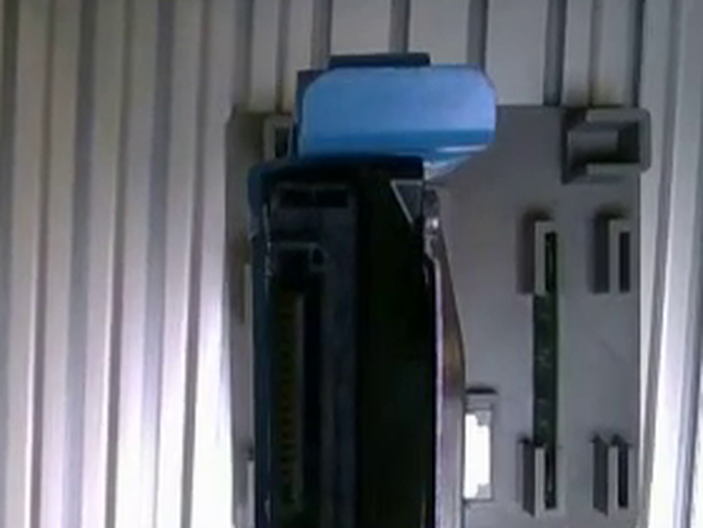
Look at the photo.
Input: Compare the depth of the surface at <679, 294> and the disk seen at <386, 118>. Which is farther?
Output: the surface at <679, 294>
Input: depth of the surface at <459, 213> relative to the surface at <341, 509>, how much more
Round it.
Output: approx. 41 centimetres
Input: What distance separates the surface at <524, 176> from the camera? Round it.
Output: approx. 53 centimetres
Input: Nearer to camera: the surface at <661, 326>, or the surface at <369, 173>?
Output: the surface at <369, 173>
